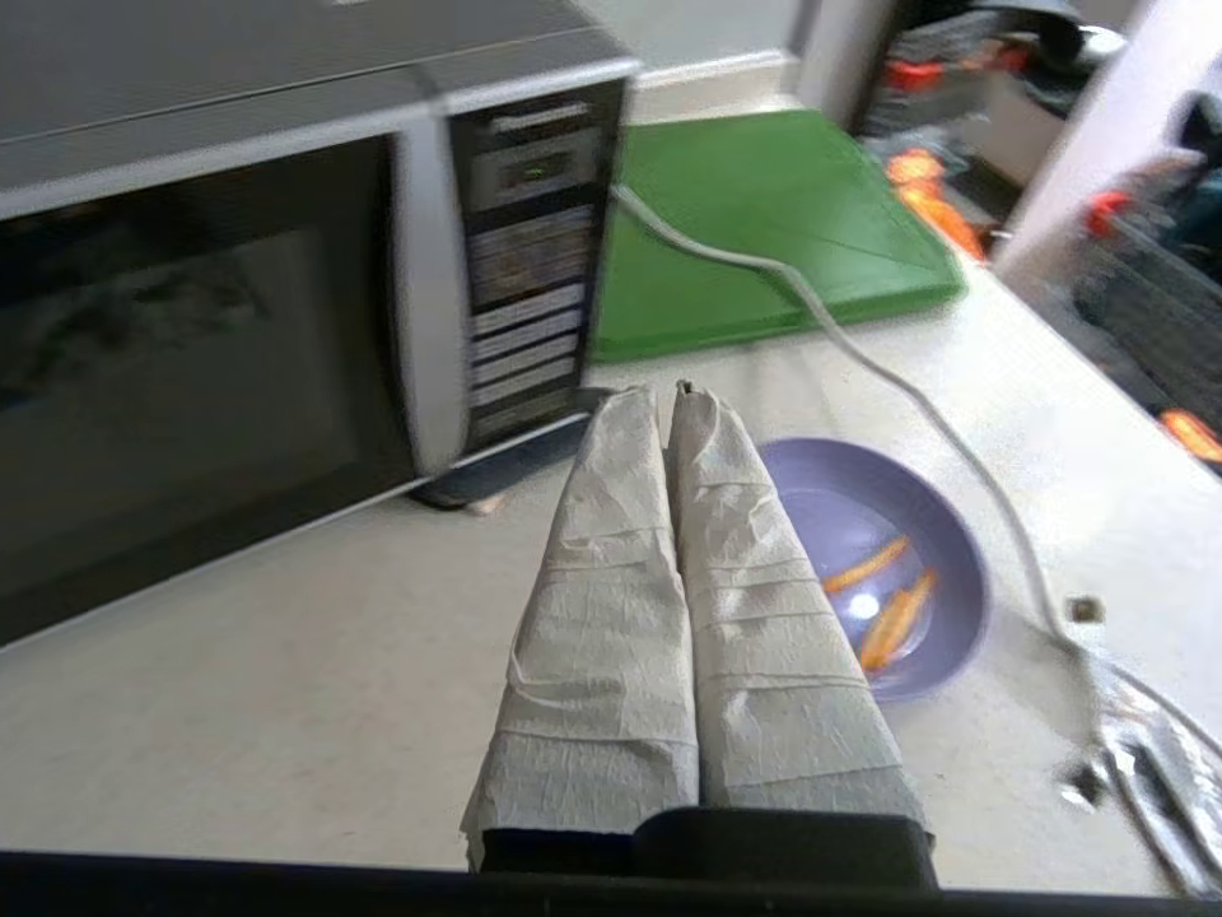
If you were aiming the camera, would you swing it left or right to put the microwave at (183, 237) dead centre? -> Left.
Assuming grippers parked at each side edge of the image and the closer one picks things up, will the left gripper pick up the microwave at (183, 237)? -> Yes.
